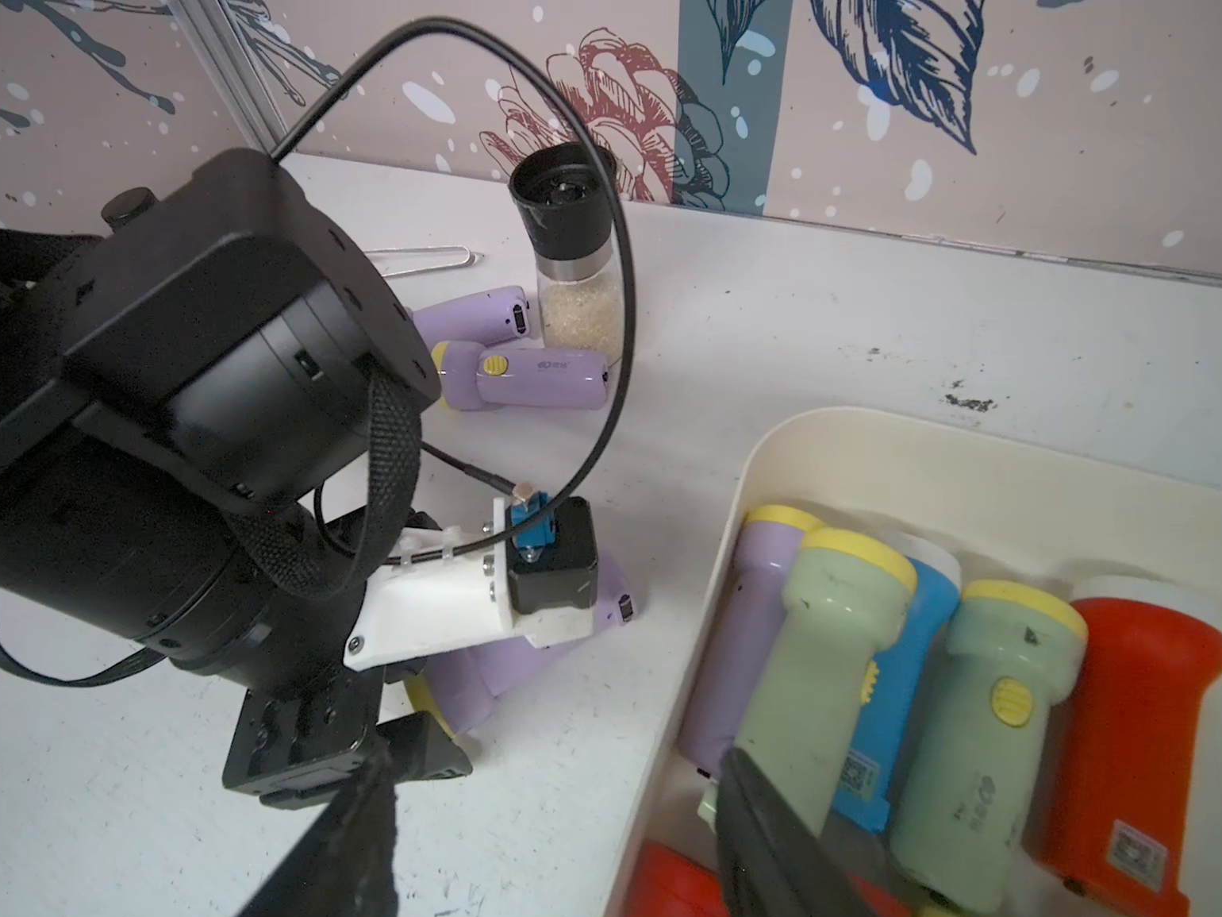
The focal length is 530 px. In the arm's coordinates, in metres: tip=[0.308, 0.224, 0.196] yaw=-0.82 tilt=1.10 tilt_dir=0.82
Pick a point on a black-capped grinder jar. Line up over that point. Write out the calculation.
Black-capped grinder jar: pixel (568, 256)
Going straight down, the gripper lands at: (615, 844)
Offset right in the picture: about -0.007 m
Offset up in the picture: about 0.271 m
Picture right, in the arm's axes = (cos(yaw), sin(yaw)) = (cos(-0.82), sin(-0.82)) = (0.682, -0.731)
Picture up, in the arm's axes = (-sin(yaw), cos(yaw)) = (0.731, 0.682)
Move = offset right * picture right + offset up * picture up = -0.007 * (0.682, -0.731) + 0.271 * (0.731, 0.682) = (0.193, 0.190) m
Target = tip + move = (0.308, 0.224) + (0.193, 0.190) = (0.501, 0.414) m
Distance to move = sqrt(0.193^2 + 0.190^2) = 0.271 m
Lined up before the move (within 0.02 m)? 0.271 >= 0.02, so no
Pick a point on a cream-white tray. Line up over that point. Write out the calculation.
Cream-white tray: pixel (1035, 487)
Going straight down, the gripper lands at: (615, 844)
Offset right in the picture: about 0.197 m
Offset up in the picture: about 0.121 m
Picture right, in the arm's axes = (cos(yaw), sin(yaw)) = (cos(-0.82), sin(-0.82)) = (0.682, -0.731)
Picture up, in the arm's axes = (-sin(yaw), cos(yaw)) = (0.731, 0.682)
Move = offset right * picture right + offset up * picture up = 0.197 * (0.682, -0.731) + 0.121 * (0.731, 0.682) = (0.223, -0.061) m
Target = tip + move = (0.308, 0.224) + (0.223, -0.061) = (0.531, 0.163) m
Distance to move = sqrt(0.223^2 + (-0.061)^2) = 0.231 m
Lined up before the move (within 0.02 m)? 0.231 >= 0.02, so no
